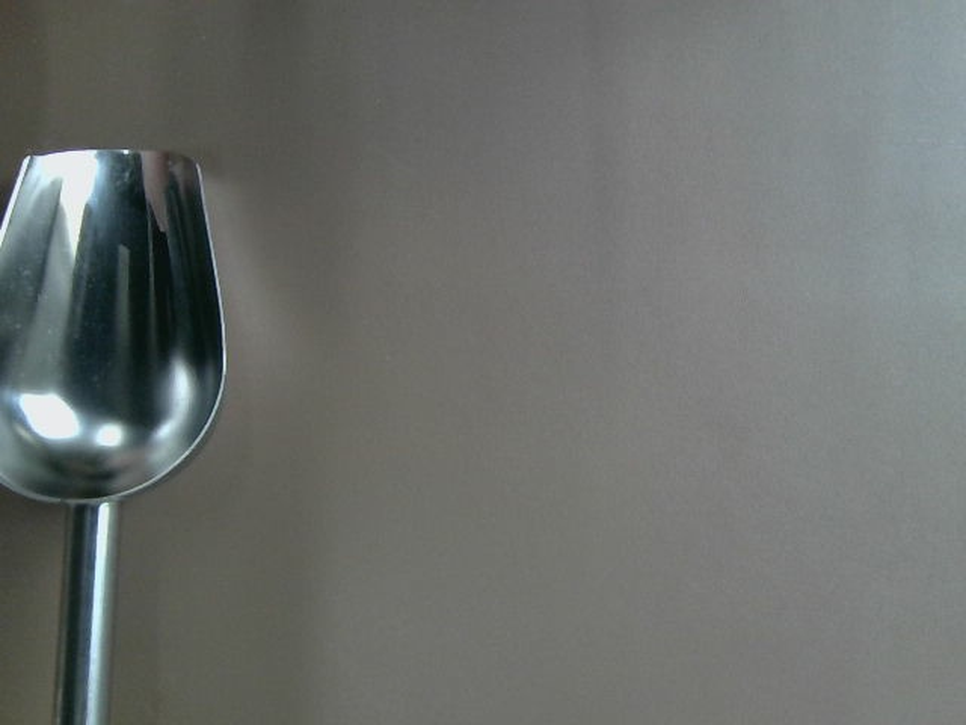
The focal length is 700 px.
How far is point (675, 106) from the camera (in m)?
0.320
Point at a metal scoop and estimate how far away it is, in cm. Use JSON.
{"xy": [112, 339], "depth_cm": 28.2}
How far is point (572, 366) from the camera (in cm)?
31.5
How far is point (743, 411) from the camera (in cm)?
32.1
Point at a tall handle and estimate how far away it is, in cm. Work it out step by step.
Position in the image: (85, 607)
Endpoints: (62, 611), (110, 614)
Apparent size = √((110 - 62)² + (614 - 611)²) = 48 px
Physical size ≈ 1.6 cm
Distance = focal length · physical size / apparent size = 700 · 1.6 / 48 = 23.3 cm
